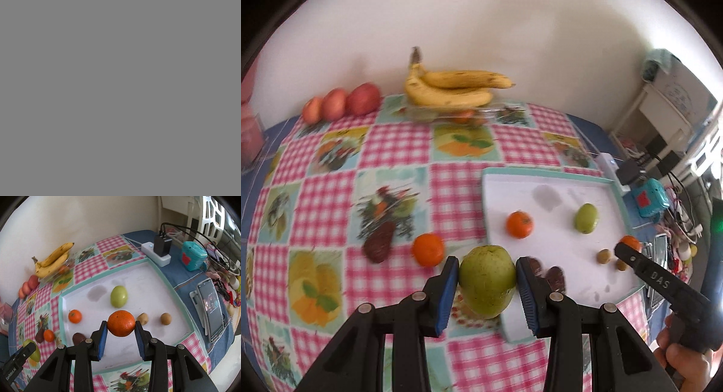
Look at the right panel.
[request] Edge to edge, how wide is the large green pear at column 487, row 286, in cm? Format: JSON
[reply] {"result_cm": 3.7}
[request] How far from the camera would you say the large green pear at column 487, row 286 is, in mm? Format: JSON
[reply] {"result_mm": 104}
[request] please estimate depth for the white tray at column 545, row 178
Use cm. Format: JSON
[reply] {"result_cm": 29.0}
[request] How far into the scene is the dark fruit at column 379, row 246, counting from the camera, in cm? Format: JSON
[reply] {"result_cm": 18.0}
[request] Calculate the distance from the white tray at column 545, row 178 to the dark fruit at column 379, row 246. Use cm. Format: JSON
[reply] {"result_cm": 26.0}
